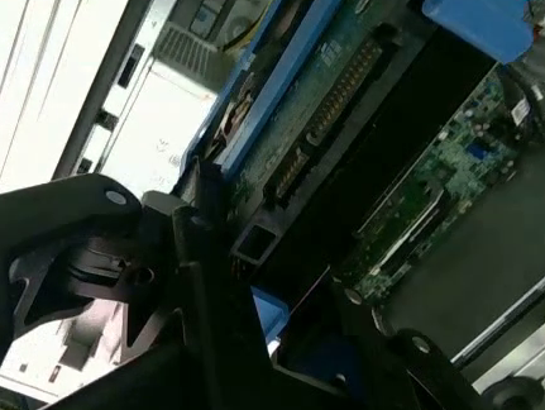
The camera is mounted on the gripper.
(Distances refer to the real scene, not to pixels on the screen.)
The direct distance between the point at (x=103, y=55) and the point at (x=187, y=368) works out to 0.423 m.
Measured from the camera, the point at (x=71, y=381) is 0.625 m away.
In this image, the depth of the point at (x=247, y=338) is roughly 0.082 m.
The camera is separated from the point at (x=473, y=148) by 0.485 m.
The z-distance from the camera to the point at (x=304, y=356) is 0.117 m.
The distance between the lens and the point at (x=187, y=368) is 0.077 m.
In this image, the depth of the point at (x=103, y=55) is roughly 0.444 m.
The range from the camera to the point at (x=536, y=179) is 0.454 m.
